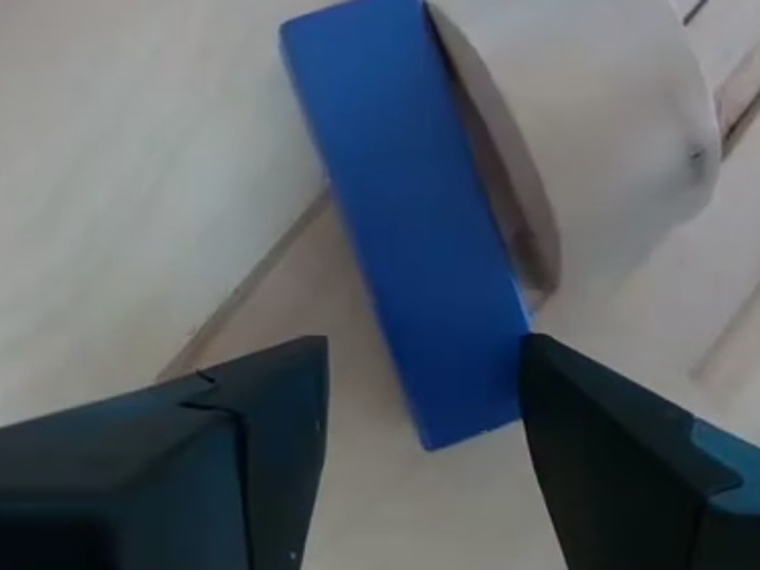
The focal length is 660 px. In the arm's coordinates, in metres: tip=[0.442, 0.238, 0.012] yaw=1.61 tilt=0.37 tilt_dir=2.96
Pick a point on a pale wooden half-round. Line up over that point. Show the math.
Pale wooden half-round: at (593, 85)
Going straight down, the gripper lands at: (424, 367)
Offset right in the image ~ 0.022 m
Offset up in the image ~ 0.043 m
Image right, in the arm's axes = (cos(yaw), sin(yaw)) = (cos(1.61), sin(1.61)) = (-0.039, 0.999)
Image up, in the arm's axes = (-sin(yaw), cos(yaw)) = (-0.999, -0.039)
Move = offset right * image right + offset up * image up = 0.022 * (-0.039, 0.999) + 0.043 * (-0.999, -0.039) = (-0.044, 0.020) m
Target = tip + move = (0.442, 0.238) + (-0.044, 0.020) = (0.398, 0.258) m
Distance to move = sqrt((-0.044)**2 + 0.020**2) = 0.048 m
Lined up before the move (within 0.02 m)? 0.048 >= 0.02, so no
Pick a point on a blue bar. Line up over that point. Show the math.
Blue bar: at (409, 215)
Going straight down, the gripper lands at: (424, 367)
Offset right in the image ~ -0.003 m
Offset up in the image ~ 0.025 m
Image right, in the arm's axes = (cos(yaw), sin(yaw)) = (cos(1.61), sin(1.61)) = (-0.039, 0.999)
Image up, in the arm's axes = (-sin(yaw), cos(yaw)) = (-0.999, -0.039)
Move = offset right * image right + offset up * image up = -0.003 * (-0.039, 0.999) + 0.025 * (-0.999, -0.039) = (-0.025, -0.004) m
Target = tip + move = (0.442, 0.238) + (-0.025, -0.004) = (0.417, 0.234) m
Distance to move = sqrt((-0.025)**2 + (-0.004)**2) = 0.025 m
Lined up before the move (within 0.02 m)? 0.025 >= 0.02, so no
